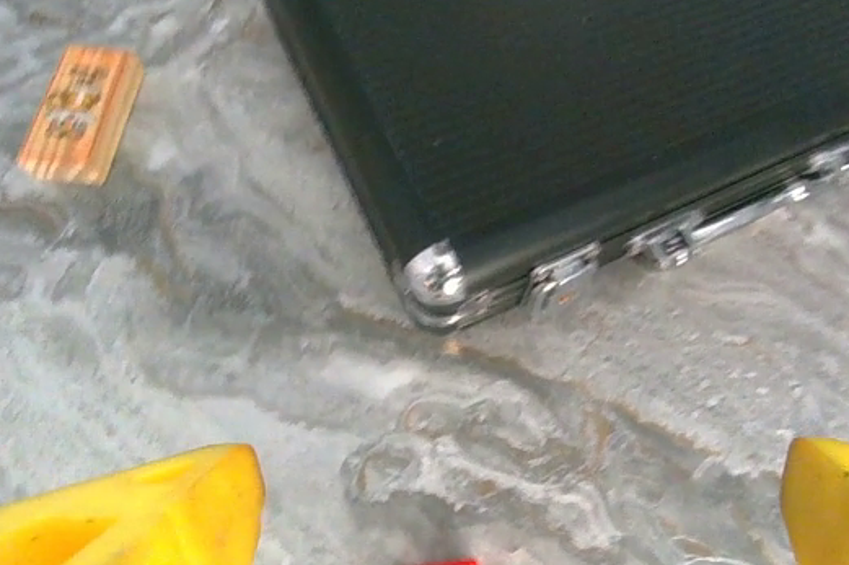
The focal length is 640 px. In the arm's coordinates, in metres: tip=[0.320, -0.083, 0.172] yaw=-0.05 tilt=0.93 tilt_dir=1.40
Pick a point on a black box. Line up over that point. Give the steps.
Black box: at (633, 57)
Going straight down, the gripper lands at: (454, 531)
Gap right in the image ≈ 0.057 m
Gap up in the image ≈ 0.161 m
Image right, in the arm's axes = (cos(yaw), sin(yaw)) = (cos(-0.05), sin(-0.05)) = (0.999, -0.050)
Image up, in the arm's axes = (-sin(yaw), cos(yaw)) = (0.050, 0.999)
Move = gap right × image right + gap up × image up = 0.057 × (0.999, -0.050) + 0.161 × (0.050, 0.999) = (0.065, 0.158) m
Goal = tip + move = (0.320, -0.083) + (0.065, 0.158) = (0.385, 0.075) m
Length of the move = √(0.065² + 0.158²) = 0.171 m
Lined up before the move (within 0.02 m)? 0.171 ≥ 0.02, so no
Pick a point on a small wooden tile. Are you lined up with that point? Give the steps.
Small wooden tile: at (82, 114)
Going straight down, the gripper lands at: (454, 531)
Gap right in the image ≈ -0.163 m
Gap up in the image ≈ 0.156 m
Image right, in the arm's axes = (cos(yaw), sin(yaw)) = (cos(-0.05), sin(-0.05)) = (0.999, -0.050)
Image up, in the arm's axes = (-sin(yaw), cos(yaw)) = (0.050, 0.999)
Move = gap right × image right + gap up × image up = -0.163 × (0.999, -0.050) + 0.156 × (0.050, 0.999) = (-0.155, 0.164) m
Goal = tip + move = (0.320, -0.083) + (-0.155, 0.164) = (0.165, 0.081) m
Length of the move = √((-0.155)² + 0.164²) = 0.226 m
Lined up (within 0.02 m)? 0.226 ≥ 0.02, so no
